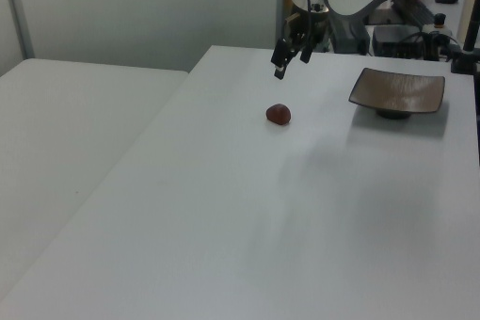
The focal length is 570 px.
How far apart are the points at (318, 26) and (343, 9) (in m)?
0.175
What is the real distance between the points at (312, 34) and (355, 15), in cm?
18.4
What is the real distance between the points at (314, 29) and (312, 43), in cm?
7.5
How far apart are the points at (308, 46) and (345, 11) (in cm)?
28.9
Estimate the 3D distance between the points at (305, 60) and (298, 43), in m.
0.106
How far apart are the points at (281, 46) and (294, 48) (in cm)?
4.3
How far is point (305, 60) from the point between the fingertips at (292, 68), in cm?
4.3
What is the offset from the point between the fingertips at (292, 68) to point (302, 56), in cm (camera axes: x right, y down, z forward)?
2.7, -3.2, 1.6
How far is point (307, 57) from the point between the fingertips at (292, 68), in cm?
4.5
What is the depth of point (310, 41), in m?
1.243
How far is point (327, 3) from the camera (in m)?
1.017
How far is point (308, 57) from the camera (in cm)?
130.4
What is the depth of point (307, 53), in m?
1.299
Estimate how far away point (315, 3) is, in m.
1.119
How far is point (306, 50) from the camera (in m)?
1.296
